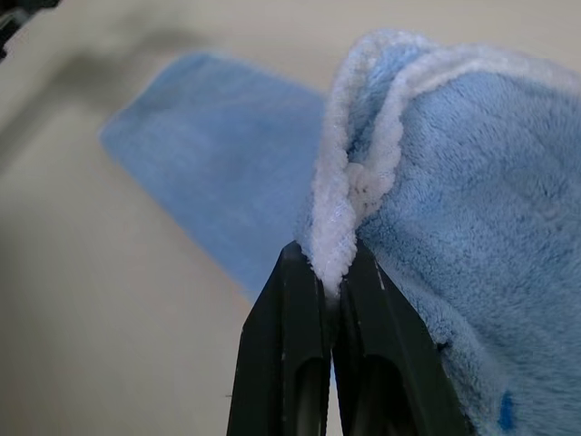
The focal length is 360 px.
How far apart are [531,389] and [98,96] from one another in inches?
13.89

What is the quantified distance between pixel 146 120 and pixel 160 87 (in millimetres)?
31

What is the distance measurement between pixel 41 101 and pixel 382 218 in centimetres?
38.5

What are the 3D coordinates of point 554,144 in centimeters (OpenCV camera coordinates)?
(7.2, -2.0, 9.7)

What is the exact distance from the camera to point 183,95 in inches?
10.03

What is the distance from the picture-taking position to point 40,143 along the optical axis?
31.4cm

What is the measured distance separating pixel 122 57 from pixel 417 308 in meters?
0.348

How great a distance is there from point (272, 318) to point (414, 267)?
0.159ft

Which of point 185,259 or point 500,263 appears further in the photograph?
point 185,259

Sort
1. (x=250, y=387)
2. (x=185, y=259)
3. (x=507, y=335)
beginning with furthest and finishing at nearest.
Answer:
(x=185, y=259)
(x=507, y=335)
(x=250, y=387)

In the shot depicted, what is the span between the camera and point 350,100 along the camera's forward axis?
0.094 metres

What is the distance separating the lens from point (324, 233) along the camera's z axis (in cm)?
7.6

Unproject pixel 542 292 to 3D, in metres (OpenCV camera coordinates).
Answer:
(0.063, 0.018, 0.088)

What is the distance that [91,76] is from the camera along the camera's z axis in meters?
0.335

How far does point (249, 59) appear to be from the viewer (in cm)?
25.5

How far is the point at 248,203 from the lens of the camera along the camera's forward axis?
19.0cm

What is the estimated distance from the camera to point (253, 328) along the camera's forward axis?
0.066 metres

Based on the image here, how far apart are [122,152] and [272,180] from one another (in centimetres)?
13.9

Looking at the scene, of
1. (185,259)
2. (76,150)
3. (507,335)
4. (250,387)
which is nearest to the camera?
(250,387)

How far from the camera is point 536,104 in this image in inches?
3.96

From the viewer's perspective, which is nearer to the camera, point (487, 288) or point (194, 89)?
point (487, 288)

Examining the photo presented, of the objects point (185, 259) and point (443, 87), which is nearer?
point (443, 87)

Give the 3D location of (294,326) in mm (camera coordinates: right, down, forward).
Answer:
(1, 19, 63)
